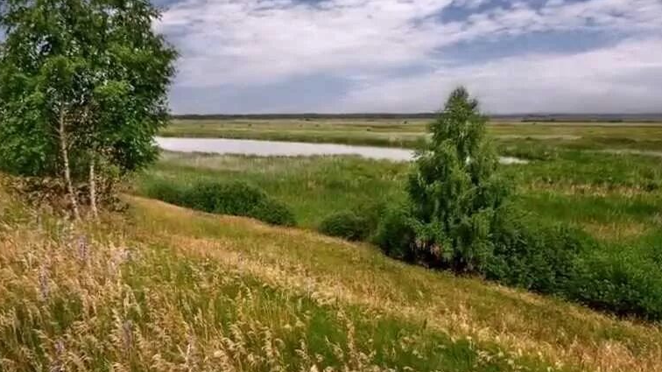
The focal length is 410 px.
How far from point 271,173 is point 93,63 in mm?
30899

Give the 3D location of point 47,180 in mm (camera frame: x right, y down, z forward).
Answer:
(-6808, -109, 8927)

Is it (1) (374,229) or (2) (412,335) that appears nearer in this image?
(2) (412,335)

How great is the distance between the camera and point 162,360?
8.12 feet

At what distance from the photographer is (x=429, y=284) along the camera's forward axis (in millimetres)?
14307

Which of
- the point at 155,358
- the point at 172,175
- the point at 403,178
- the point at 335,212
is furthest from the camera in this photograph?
the point at 172,175

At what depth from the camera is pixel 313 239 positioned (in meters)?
20.0

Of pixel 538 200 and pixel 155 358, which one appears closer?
pixel 155 358

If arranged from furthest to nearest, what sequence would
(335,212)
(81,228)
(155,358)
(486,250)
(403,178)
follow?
(335,212), (403,178), (486,250), (81,228), (155,358)

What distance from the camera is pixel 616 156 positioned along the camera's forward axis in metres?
33.5

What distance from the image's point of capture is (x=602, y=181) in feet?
100

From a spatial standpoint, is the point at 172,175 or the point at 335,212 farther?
the point at 172,175

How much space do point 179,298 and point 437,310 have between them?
5.01m

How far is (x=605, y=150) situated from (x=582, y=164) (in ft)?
11.6

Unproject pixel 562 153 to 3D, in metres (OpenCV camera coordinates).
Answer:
(18.93, -2.90, 38.35)

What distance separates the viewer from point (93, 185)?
27.1 ft

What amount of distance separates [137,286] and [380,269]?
1257 cm

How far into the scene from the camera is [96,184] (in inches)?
368

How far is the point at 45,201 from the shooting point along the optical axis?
257 inches

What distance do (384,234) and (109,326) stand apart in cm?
1717

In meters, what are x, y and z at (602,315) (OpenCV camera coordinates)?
(8.41, 4.04, 15.11)

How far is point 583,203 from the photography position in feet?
88.3

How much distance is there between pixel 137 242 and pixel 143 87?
6255 millimetres
